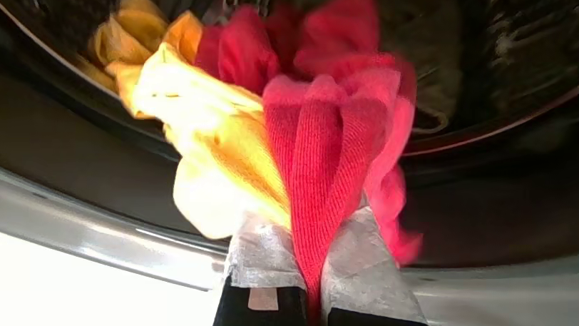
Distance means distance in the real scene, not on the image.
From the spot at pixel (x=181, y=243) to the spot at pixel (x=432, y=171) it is 225 millimeters.
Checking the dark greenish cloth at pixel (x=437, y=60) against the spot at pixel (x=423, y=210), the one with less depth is the spot at pixel (x=423, y=210).
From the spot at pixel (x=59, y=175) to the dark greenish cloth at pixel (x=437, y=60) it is 368 millimeters.
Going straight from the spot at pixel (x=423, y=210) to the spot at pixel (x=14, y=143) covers 320 millimeters.
